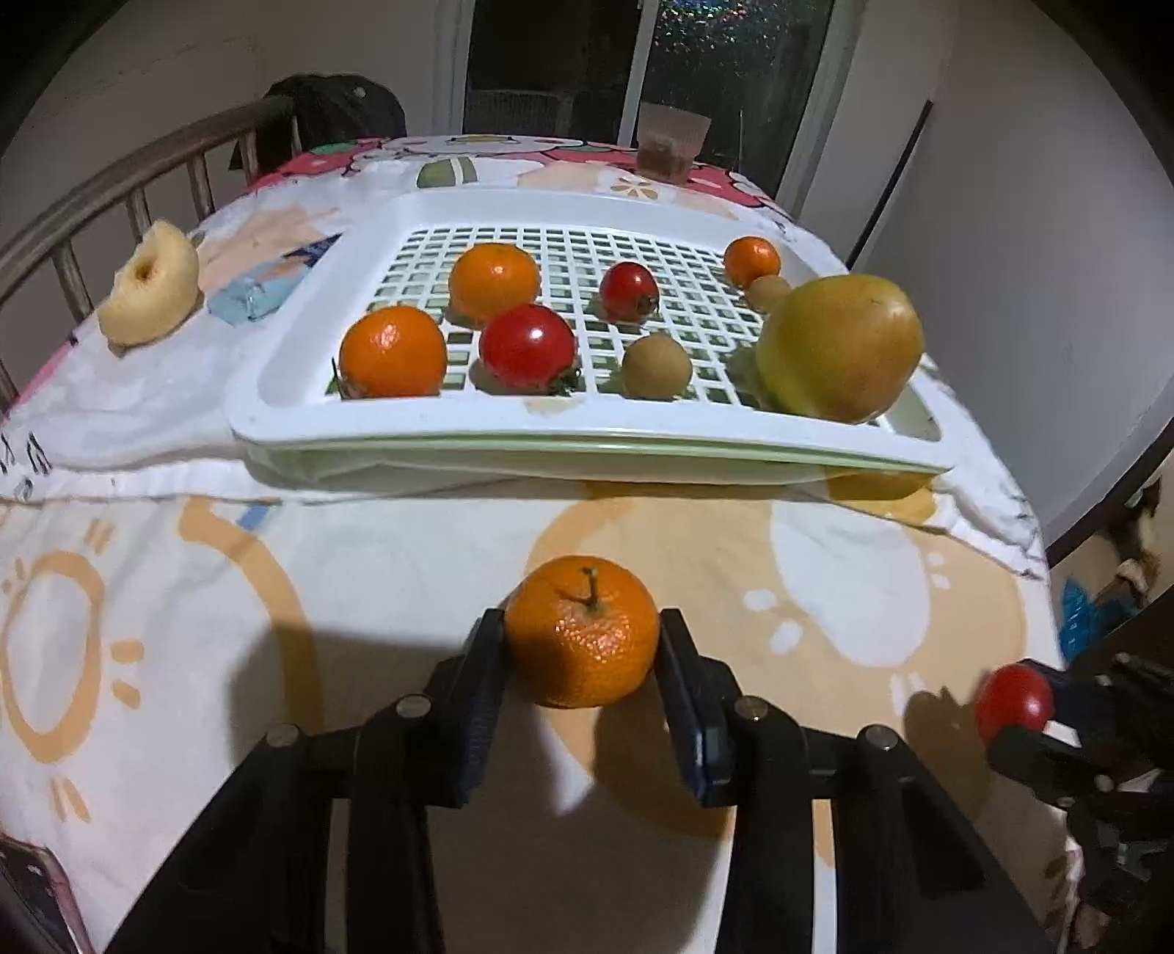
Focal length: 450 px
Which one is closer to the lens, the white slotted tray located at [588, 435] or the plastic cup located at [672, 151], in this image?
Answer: The white slotted tray, it seems.
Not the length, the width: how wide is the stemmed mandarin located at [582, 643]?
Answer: I'd estimate 4 cm.
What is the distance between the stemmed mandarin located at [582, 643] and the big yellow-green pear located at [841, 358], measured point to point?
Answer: Roughly 14 cm.
